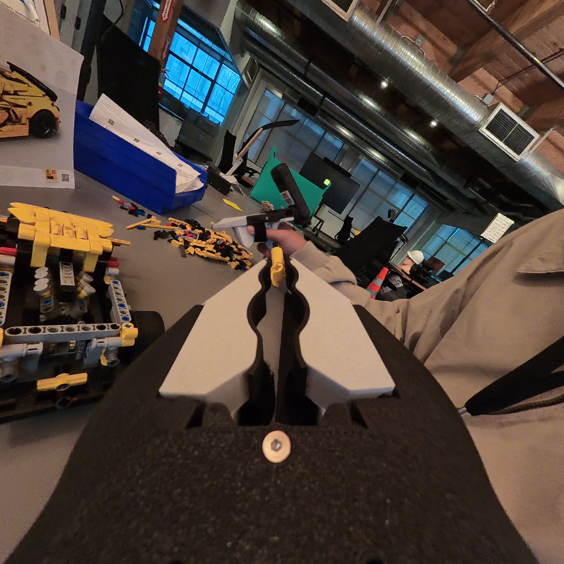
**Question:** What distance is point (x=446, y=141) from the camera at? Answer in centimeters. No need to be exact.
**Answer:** Around 441 cm

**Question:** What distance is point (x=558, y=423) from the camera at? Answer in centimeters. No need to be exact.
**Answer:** Around 19 cm

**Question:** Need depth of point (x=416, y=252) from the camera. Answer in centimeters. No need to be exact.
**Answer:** Around 353 cm

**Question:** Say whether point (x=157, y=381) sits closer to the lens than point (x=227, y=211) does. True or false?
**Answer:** True

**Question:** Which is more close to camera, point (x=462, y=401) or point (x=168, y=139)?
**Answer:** Point (x=462, y=401)

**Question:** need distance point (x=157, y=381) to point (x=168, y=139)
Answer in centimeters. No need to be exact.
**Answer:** Around 585 cm

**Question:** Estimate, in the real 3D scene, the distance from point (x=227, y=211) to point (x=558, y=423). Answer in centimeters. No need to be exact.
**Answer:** Around 86 cm

